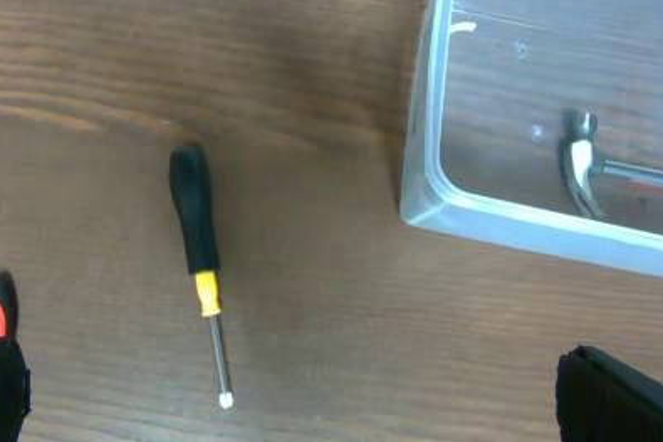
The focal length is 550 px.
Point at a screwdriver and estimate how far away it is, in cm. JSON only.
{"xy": [192, 187], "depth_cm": 32.1}
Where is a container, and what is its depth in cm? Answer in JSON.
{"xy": [628, 17], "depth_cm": 37.2}
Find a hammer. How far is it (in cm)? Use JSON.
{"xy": [586, 163], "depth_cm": 34.7}
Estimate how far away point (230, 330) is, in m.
0.312
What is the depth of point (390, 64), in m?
0.370
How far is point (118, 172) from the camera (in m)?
0.334
